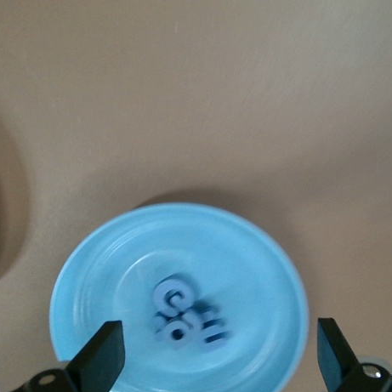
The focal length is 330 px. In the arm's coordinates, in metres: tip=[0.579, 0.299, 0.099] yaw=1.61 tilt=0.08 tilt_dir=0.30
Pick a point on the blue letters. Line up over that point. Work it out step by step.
Blue letters: at (184, 314)
Spot straight below the gripper: (224, 257)
Gap right in the image ≈ -0.032 m
Gap up in the image ≈ -0.045 m
Image right, in the arm's axes = (cos(yaw), sin(yaw)) = (cos(1.61), sin(1.61)) = (-0.039, 0.999)
Image up, in the arm's axes = (-sin(yaw), cos(yaw)) = (-0.999, -0.039)
Move = gap right × image right + gap up × image up = -0.032 × (-0.039, 0.999) + (-0.045) × (-0.999, -0.039) = (0.046, -0.030) m
Target = tip + move = (0.579, 0.299) + (0.046, -0.030) = (0.625, 0.269) m
Distance to move = √(0.046² + (-0.030)²) = 0.055 m
Lined up to begin with (within 0.02 m)? 0.055 ≥ 0.02, so no
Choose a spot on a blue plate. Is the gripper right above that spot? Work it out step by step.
Blue plate: at (95, 263)
Spot straight below the gripper: (224, 257)
Gap right in the image ≈ -0.098 m
Gap up in the image ≈ -0.001 m
Image right, in the arm's axes = (cos(yaw), sin(yaw)) = (cos(1.61), sin(1.61)) = (-0.039, 0.999)
Image up, in the arm's axes = (-sin(yaw), cos(yaw)) = (-0.999, -0.039)
Move = gap right × image right + gap up × image up = -0.098 × (-0.039, 0.999) + (-0.001) × (-0.999, -0.039) = (0.005, -0.098) m
Target = tip + move = (0.579, 0.299) + (0.005, -0.098) = (0.584, 0.201) m
Distance to move = √(0.005² + (-0.098)²) = 0.098 m
Lined up (within 0.02 m)? 0.098 ≥ 0.02, so no
